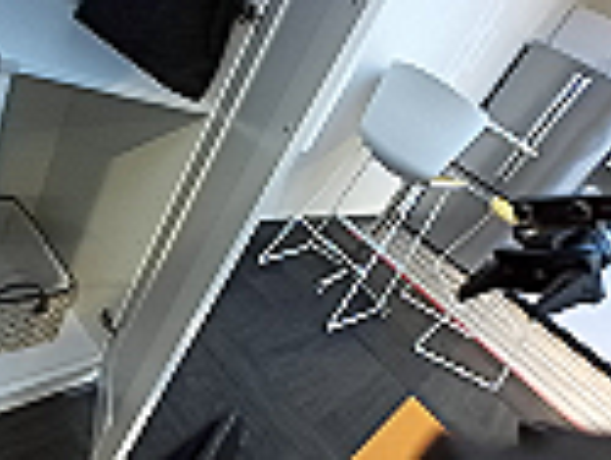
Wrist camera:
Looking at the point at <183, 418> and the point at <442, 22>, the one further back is the point at <442, 22>.
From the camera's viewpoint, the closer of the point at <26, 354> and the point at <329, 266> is the point at <26, 354>.
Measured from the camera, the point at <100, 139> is 1.12 meters away.
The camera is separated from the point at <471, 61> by 2.87 meters.
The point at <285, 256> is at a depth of 2.28 meters.
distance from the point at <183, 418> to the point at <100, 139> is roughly 0.79 meters
